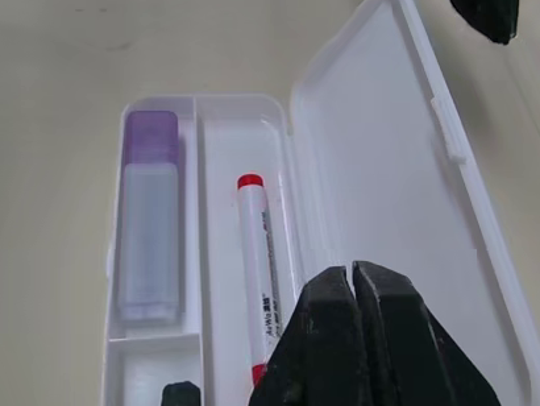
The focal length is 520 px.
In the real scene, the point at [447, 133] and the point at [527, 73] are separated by 21.6 centimetres, point to point.
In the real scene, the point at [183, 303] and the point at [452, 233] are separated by 12.2 centimetres, point to point.
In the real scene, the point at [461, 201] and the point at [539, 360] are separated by 5.5 centimetres, point to point.
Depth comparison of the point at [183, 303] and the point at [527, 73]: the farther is the point at [527, 73].
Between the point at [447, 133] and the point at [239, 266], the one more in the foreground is the point at [447, 133].
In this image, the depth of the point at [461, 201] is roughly 16.6 centimetres.
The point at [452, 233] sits 16.8 centimetres from the camera.
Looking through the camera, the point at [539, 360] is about 13.1 centimetres away.
